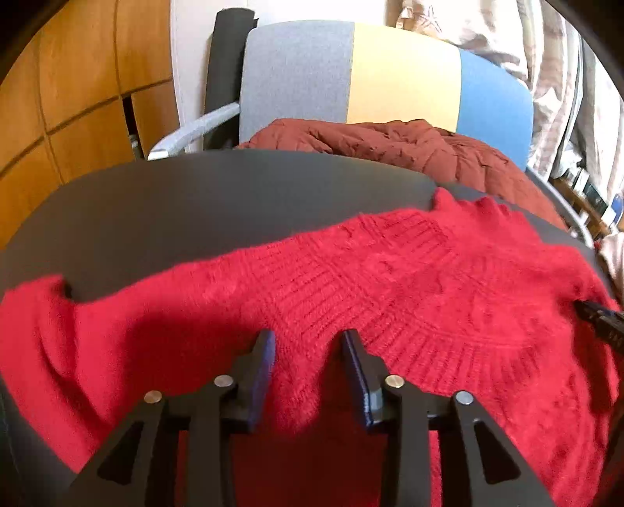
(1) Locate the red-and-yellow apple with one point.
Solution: I can't see the red-and-yellow apple here.
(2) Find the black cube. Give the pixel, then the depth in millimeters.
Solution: I can't see the black cube here.
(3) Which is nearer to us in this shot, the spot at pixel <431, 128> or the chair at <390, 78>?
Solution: the spot at pixel <431, 128>
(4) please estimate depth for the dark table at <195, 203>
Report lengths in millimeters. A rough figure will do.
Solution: It's 223 mm away.
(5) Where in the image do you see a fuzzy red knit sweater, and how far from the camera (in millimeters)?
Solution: <390, 281>, 145 mm
